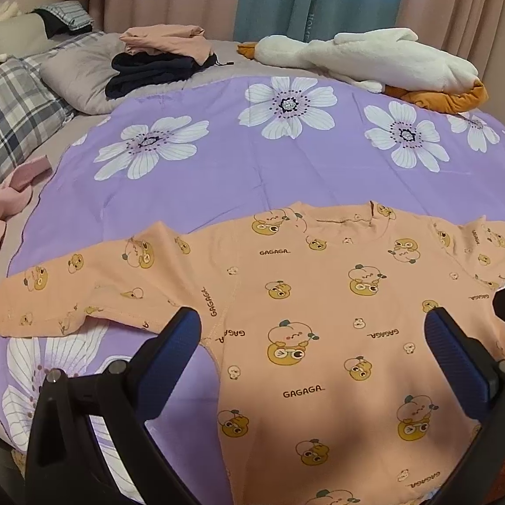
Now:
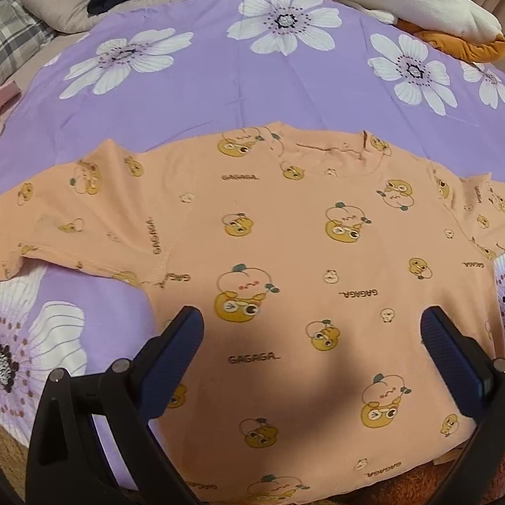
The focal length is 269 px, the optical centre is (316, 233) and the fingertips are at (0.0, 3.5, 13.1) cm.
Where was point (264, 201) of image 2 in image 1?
[297, 270]
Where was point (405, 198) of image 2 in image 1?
[412, 253]
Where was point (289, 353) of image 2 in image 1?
[332, 385]
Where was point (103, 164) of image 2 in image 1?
[155, 242]
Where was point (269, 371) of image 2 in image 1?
[317, 400]
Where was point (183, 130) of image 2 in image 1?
[219, 213]
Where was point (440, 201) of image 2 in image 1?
[443, 250]
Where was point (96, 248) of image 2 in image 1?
[159, 311]
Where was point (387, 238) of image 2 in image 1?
[400, 288]
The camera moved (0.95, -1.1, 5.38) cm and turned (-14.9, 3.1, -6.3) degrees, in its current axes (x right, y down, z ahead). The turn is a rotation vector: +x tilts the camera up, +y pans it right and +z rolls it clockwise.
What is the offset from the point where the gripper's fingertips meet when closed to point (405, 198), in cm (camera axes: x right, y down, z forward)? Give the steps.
In image 1: (412, 253)
Lens distortion: small
Without the rotation = (412, 253) rotated by (14.9, -3.1, 6.3) degrees = (398, 192)
Parallax in x = 398 - 405 = -7 px, too small to triangulate
Depth ≈ 28.4 cm
Right of the camera ≈ 9.8 cm
Down from the camera ≈ -3.9 cm
Offset = (right, down, depth) - fingertips = (9.8, -3.9, 28.4) - (0.0, 3.5, 13.1) = (9.8, -7.4, 15.3) cm
Is that point where the fingertips would close? no
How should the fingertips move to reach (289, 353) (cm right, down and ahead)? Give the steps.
In image 1: (332, 385)
Lens distortion: too large to triangulate
Depth ≈ 17.2 cm
Right of the camera ≈ -1.8 cm
Down from the camera ≈ 8.3 cm
Offset = (right, down, depth) - fingertips = (-1.8, 8.3, 17.2) - (0.0, 3.5, 13.1) = (-1.8, 4.8, 4.1) cm
Is that point where the fingertips would close? no
